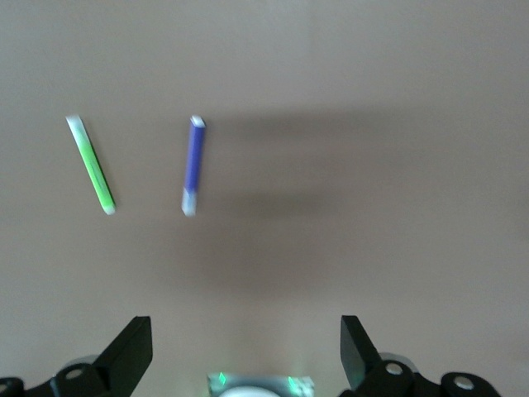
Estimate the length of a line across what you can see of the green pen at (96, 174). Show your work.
Real size ≈ 14.0 cm
Opposite edges: (72, 115), (112, 213)
Size in pixels = sqrt((112 - 72)^2 + (213 - 115)^2) = 106 px
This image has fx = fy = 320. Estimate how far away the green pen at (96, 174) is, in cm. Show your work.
Distance from the camera = focal length * real size / size in pixels = 320 * 14.0 / 106 = 42.3 cm
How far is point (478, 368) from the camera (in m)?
0.549
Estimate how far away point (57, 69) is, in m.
0.380
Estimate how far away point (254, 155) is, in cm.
41.0
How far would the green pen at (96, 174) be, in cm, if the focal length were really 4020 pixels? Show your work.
Distance from the camera = focal length * real size / size in pixels = 4020 * 14.0 / 106 = 530.9 cm
